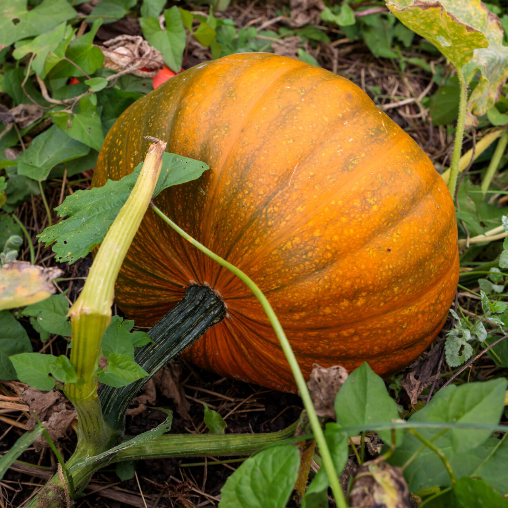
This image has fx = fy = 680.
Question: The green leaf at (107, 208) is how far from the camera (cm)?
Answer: roughly 52 cm

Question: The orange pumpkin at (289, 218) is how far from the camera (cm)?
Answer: roughly 53 cm

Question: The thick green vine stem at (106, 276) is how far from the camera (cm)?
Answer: roughly 44 cm

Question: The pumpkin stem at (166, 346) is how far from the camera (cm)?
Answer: roughly 58 cm

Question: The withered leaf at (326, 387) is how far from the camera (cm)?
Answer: roughly 47 cm

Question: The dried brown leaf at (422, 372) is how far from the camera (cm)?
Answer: roughly 64 cm

